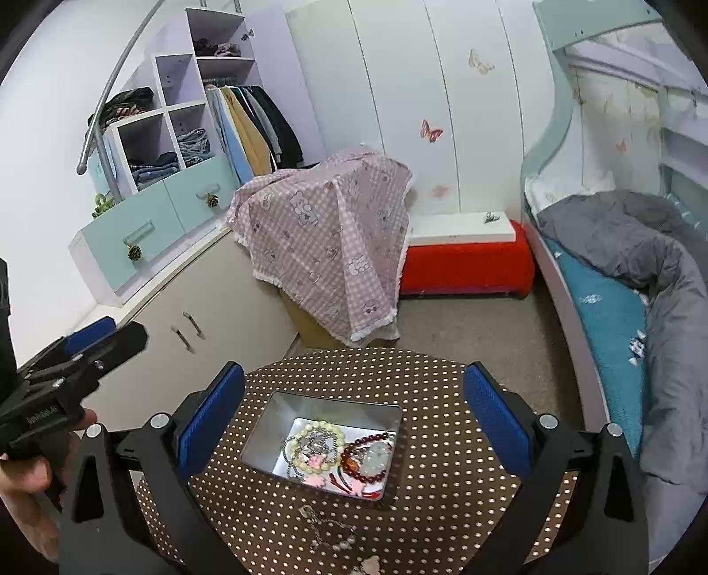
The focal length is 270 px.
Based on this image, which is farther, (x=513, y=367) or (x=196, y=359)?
(x=513, y=367)

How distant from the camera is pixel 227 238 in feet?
3.200

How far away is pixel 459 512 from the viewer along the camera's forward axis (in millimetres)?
177

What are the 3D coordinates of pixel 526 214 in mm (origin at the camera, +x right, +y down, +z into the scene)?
(946, -408, 1236)

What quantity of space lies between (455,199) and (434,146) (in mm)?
329

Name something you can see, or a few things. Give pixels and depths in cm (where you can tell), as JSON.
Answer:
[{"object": "pink hair clip", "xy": [367, 566]}, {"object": "open metal tin", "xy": [266, 429], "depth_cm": 25.3}, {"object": "heart charm", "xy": [330, 529]}, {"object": "dark red bead bracelet", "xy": [370, 460]}, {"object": "pale bead bracelet", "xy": [317, 445]}, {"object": "round brown dotted table", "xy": [443, 442], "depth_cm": 24.6}]

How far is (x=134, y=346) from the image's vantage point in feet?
0.388

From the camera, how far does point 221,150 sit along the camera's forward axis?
1.018m

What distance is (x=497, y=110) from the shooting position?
1045 millimetres

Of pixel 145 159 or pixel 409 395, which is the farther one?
pixel 145 159

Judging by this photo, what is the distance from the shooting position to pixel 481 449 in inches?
8.88

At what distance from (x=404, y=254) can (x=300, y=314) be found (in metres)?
0.582

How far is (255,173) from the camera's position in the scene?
3.645ft

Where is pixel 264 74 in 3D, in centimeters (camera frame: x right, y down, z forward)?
(-50.7, -123.2, 114.6)

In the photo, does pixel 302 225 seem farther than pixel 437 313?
No

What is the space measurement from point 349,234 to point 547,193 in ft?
3.542

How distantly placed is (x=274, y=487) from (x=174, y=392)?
696 mm

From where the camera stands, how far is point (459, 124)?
3.840ft
